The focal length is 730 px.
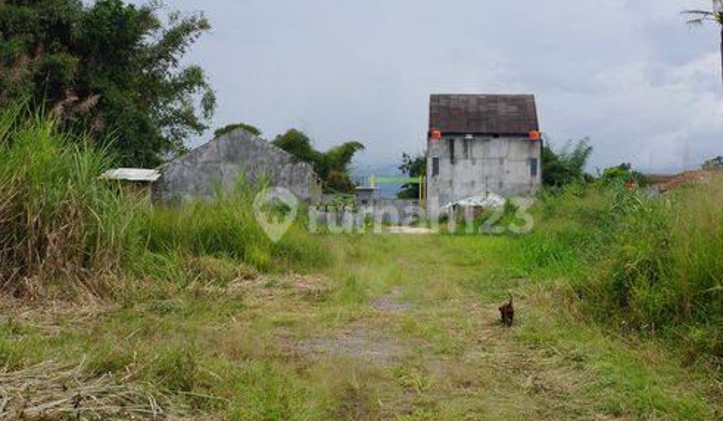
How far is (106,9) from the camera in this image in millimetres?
20379

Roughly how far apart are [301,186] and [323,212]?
13.0 feet

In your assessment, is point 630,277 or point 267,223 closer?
point 630,277

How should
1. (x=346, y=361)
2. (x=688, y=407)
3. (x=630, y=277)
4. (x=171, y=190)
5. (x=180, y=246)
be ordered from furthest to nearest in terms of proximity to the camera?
(x=171, y=190) → (x=180, y=246) → (x=630, y=277) → (x=346, y=361) → (x=688, y=407)

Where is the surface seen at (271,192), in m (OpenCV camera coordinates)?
(-1.32, -0.27, 10.81)

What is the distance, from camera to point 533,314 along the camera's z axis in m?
6.21

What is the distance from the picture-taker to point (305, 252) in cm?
944

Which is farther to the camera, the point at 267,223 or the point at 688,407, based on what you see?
the point at 267,223

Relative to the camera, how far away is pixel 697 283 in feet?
16.0

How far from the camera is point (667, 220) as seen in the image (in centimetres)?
580

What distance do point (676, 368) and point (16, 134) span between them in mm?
5895

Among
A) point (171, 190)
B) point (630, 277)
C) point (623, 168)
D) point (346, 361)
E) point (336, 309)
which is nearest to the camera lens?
point (346, 361)

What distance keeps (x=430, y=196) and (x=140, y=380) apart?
72.9 feet

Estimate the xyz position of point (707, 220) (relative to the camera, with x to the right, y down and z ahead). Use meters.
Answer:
(2.58, 0.07, 5.30)

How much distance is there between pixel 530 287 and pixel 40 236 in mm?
4638

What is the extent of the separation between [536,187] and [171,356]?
74.2 feet

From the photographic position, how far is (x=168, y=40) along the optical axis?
22.8 meters

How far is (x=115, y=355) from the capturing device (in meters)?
3.88

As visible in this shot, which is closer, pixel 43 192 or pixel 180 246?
pixel 43 192

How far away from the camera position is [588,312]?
574 centimetres

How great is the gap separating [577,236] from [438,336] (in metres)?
4.87

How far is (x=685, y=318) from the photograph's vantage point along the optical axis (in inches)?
192

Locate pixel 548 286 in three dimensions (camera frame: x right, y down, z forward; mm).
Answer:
(1858, 753, 7124)
